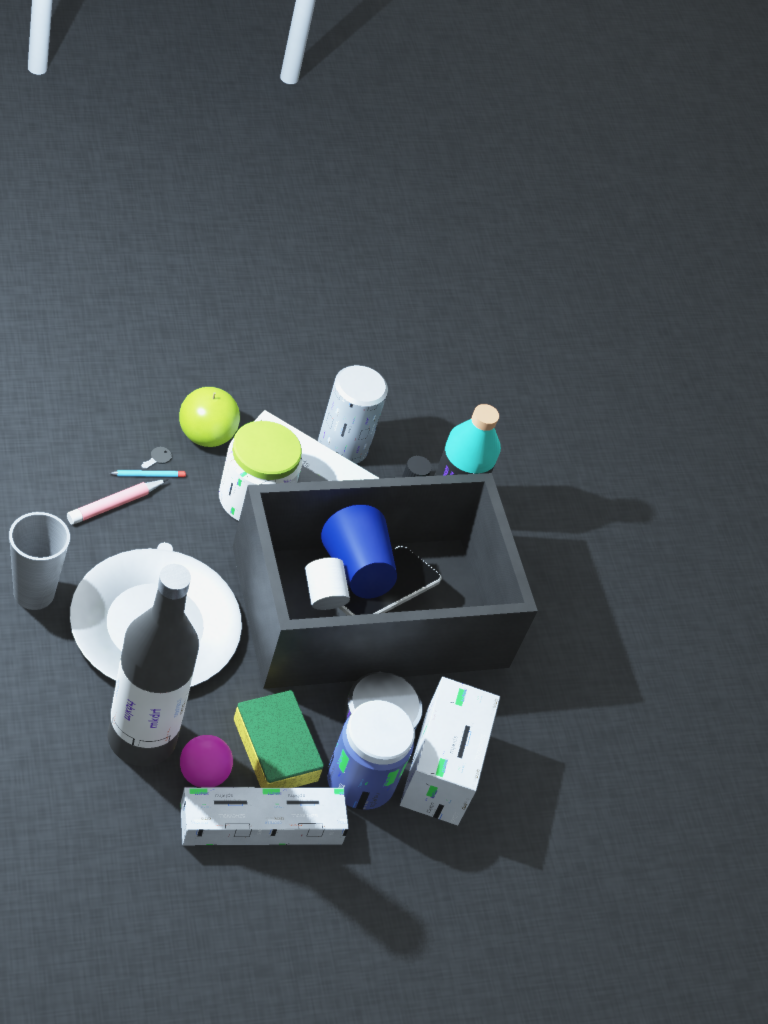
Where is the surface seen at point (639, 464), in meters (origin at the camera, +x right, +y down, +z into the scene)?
(0.340, -0.063, 2.282)

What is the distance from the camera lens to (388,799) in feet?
6.158

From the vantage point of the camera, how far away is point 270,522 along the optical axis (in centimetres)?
201.1

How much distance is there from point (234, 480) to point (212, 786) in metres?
0.388

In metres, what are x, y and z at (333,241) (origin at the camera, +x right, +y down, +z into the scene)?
(-0.071, -0.382, 2.421)

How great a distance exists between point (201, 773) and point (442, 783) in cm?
25.7

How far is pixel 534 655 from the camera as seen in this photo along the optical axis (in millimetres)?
2052

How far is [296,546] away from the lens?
206.3 cm

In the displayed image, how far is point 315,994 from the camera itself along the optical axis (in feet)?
5.685

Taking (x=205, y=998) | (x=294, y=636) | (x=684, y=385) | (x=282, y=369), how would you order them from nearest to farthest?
(x=205, y=998) → (x=294, y=636) → (x=282, y=369) → (x=684, y=385)

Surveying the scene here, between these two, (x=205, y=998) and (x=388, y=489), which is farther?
(x=388, y=489)

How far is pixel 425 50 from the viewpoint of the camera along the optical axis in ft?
8.992

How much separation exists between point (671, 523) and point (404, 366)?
0.411 meters

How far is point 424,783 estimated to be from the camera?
1.840 metres

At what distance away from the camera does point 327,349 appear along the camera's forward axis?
7.510 feet

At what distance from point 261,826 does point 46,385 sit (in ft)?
2.196

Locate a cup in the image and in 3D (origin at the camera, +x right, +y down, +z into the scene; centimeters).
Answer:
(37,558), at (-37.4, 5.0, 185.1)

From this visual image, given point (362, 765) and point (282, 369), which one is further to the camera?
point (282, 369)
